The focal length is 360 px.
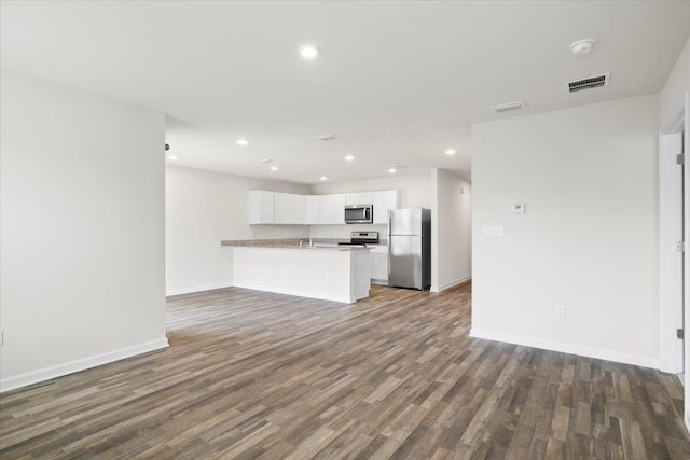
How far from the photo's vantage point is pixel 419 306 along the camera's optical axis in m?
5.67

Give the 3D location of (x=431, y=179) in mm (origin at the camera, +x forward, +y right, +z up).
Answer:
(7168, 1732, 1011)

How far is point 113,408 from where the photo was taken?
2.45 meters

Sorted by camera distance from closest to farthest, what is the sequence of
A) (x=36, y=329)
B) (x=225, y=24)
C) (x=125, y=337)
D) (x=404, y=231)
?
(x=225, y=24)
(x=36, y=329)
(x=125, y=337)
(x=404, y=231)

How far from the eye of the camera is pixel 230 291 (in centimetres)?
707

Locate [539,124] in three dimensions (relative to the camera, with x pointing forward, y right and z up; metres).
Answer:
(3.71, 2.01, 1.09)

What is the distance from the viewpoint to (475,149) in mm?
4102

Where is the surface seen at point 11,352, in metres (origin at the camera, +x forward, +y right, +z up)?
(2.75, -2.56, -0.94)

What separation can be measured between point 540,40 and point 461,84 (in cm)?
76

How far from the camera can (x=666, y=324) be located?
10.1 feet

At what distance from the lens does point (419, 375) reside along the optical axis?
2996 mm

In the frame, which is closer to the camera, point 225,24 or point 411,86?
point 225,24

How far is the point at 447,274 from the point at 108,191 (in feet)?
19.7

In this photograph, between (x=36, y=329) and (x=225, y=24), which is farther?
(x=36, y=329)

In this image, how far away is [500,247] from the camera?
12.9 feet

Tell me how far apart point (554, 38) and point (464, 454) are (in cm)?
255

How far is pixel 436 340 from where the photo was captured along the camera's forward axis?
3.92 meters

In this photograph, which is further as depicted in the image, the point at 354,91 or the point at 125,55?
the point at 354,91

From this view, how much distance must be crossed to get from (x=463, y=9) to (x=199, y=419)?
9.59 ft

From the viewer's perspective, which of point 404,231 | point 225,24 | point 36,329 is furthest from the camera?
point 404,231

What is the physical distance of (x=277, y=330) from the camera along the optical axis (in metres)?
4.35

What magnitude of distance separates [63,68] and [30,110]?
488 mm

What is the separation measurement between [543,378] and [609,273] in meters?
1.25
